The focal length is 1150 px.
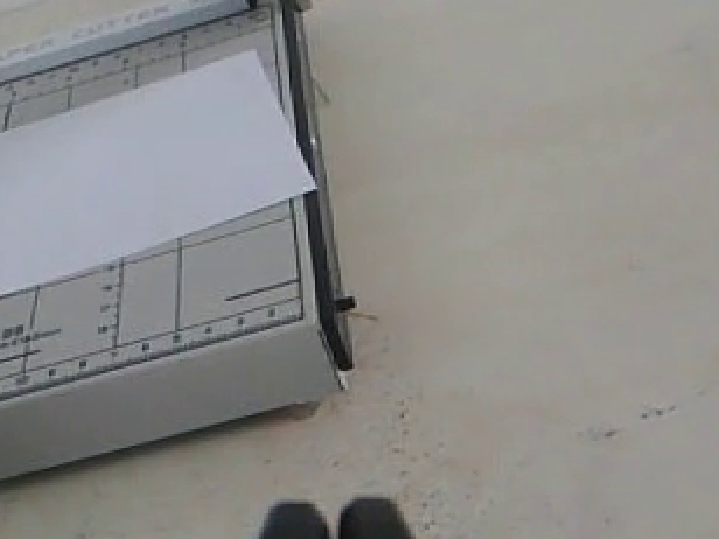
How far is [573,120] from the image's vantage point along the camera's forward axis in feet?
1.438

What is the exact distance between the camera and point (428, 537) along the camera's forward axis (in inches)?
12.49

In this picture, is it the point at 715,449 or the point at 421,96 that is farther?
the point at 421,96

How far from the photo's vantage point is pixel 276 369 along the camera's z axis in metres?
0.348

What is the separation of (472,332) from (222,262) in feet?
0.274

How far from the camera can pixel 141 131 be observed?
0.441 meters

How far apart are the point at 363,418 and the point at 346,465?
18 mm

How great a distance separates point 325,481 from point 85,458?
0.266 feet

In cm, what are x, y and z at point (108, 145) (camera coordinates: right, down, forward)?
(-9.6, -4.8, 44.1)

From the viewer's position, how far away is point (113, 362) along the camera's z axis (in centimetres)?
34.8

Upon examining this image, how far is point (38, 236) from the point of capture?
40.8 centimetres

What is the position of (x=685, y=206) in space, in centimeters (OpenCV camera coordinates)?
(10.9, -2.1, 38.7)

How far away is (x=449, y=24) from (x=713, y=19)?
0.375 ft

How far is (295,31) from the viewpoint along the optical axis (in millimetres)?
469

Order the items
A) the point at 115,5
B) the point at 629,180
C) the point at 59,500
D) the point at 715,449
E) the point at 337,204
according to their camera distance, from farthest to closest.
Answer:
the point at 115,5
the point at 337,204
the point at 629,180
the point at 59,500
the point at 715,449

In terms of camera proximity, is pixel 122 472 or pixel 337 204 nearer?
pixel 122 472

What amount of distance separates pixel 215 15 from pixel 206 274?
0.547ft

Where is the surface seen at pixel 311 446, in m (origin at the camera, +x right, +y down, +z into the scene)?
(-0.015, 0.055, 0.353)

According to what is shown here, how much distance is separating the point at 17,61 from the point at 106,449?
21.1 centimetres

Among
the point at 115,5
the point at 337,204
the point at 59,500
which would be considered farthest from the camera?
the point at 115,5

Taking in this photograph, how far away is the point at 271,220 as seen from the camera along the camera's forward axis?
0.379 meters

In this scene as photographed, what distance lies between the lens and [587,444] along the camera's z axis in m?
0.326

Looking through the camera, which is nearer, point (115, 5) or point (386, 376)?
point (386, 376)
